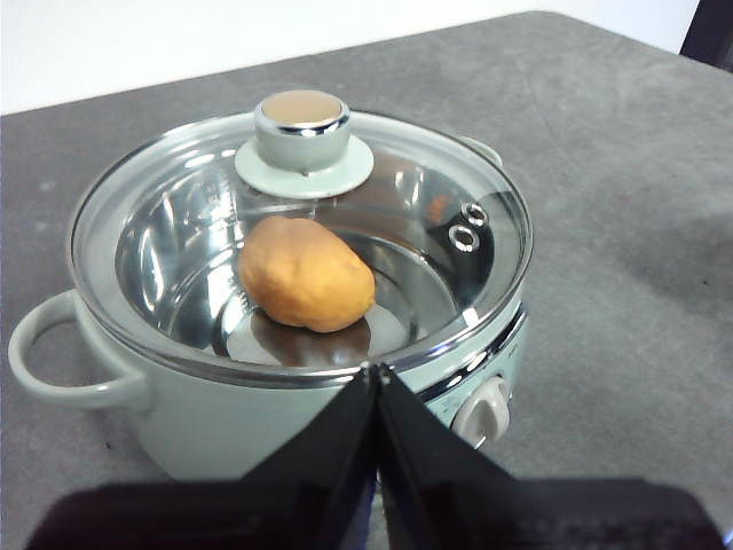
Input: To have a horizontal scan of the image reach the lid before the pot side handle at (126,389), should it begin at the left or right edge?
Output: right
Input: Suppose someone pokes the pot side handle so it slides right in the picture; does it go away from the centre or toward the centre of the frame?
Output: toward the centre
Input: If you swept your eyes down from the top edge of the picture, which of the pot side handle or the lid would you come to first?
Output: the lid
Input: If a waterline drawn on the image rose steadily from its bottom edge, which of the lid or the pot side handle would it reach last?
Output: the lid
